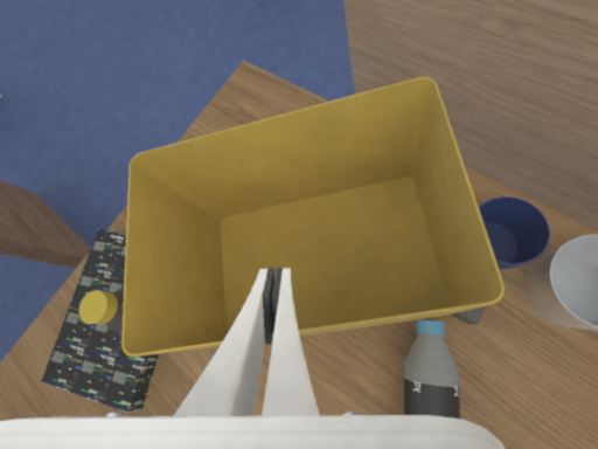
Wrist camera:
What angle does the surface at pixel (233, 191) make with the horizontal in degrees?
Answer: 90
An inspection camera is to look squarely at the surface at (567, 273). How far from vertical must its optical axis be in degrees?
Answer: 0
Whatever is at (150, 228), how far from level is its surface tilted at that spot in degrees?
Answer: 90
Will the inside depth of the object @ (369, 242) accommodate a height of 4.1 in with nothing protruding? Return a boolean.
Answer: True
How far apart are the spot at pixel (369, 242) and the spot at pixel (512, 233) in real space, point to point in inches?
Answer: 6.5
